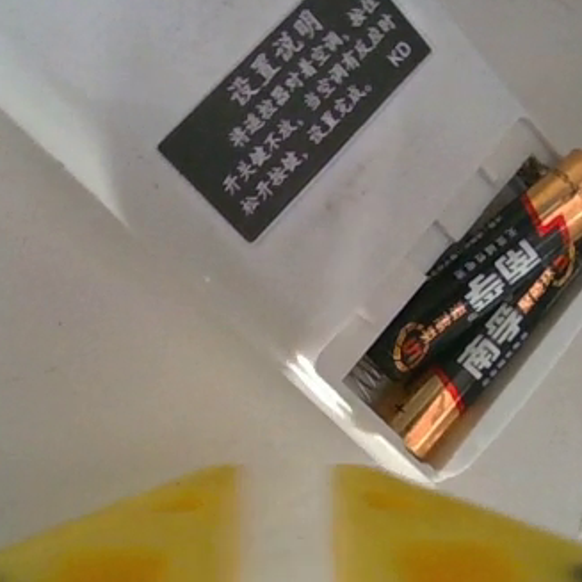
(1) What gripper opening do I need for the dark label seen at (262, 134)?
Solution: 1.7 cm
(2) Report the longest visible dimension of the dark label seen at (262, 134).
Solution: 3.7 cm
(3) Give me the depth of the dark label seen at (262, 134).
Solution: 8.9 cm
